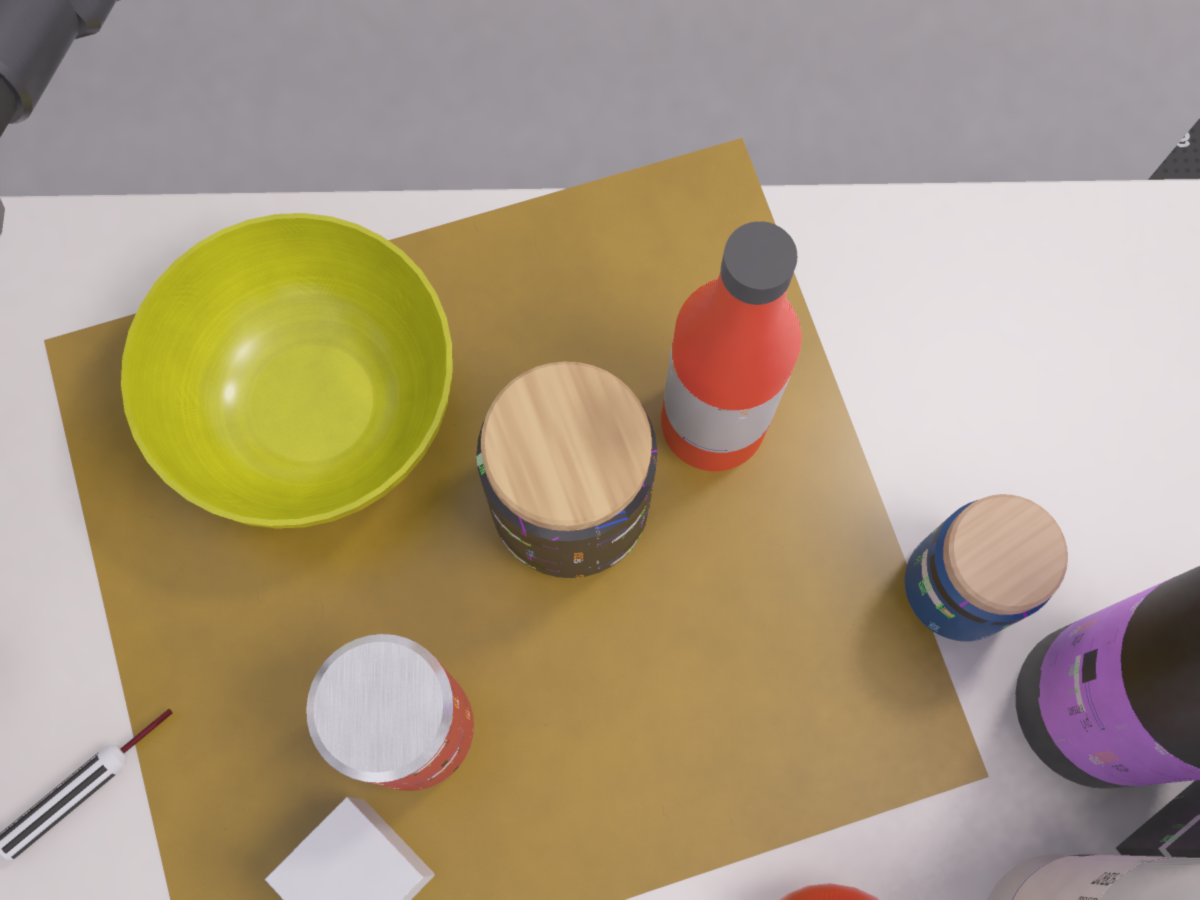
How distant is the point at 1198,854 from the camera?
0.63 meters

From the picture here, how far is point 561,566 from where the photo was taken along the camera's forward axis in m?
0.72

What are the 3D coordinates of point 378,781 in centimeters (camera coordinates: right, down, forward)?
(-9.8, 14.7, 61.6)

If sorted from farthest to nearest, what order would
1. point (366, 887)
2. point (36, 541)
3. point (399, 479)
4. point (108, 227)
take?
point (108, 227)
point (36, 541)
point (399, 479)
point (366, 887)

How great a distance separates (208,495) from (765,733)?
320mm

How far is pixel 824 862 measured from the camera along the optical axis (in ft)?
2.37

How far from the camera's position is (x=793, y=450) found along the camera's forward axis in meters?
0.78

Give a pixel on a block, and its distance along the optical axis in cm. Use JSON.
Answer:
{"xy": [351, 860], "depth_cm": 66.8}

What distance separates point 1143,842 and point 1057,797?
0.05 meters

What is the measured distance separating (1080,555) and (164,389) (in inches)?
20.08

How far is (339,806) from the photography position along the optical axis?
2.215 feet

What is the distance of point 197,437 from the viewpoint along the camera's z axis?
0.76m

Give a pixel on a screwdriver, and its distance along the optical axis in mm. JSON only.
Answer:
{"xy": [68, 795], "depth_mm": 714}

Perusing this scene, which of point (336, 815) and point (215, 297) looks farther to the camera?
point (215, 297)

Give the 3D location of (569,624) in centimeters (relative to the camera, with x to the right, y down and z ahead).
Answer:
(-1.7, 9.5, 75.4)

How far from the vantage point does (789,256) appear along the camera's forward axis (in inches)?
22.17

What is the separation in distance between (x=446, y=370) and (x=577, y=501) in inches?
4.84

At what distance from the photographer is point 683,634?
29.63 inches

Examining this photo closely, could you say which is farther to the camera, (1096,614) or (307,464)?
(307,464)
